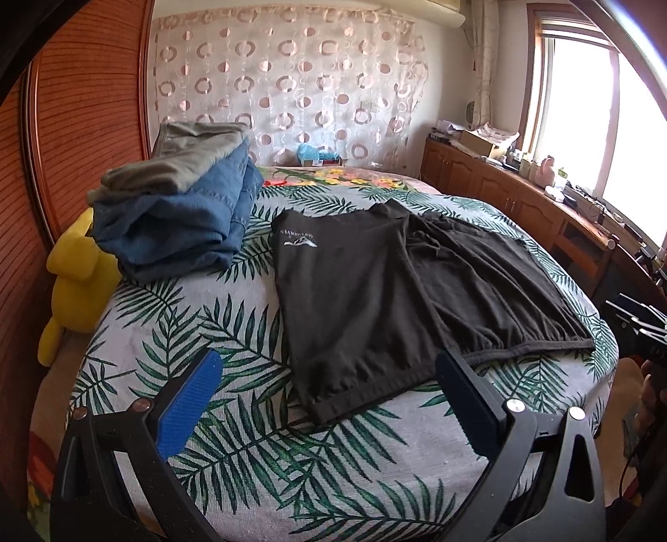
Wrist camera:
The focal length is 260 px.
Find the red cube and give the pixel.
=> I can't spot any red cube.
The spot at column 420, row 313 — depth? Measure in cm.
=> 20.7 centimetres
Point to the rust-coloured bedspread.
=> I can't find the rust-coloured bedspread in this picture.
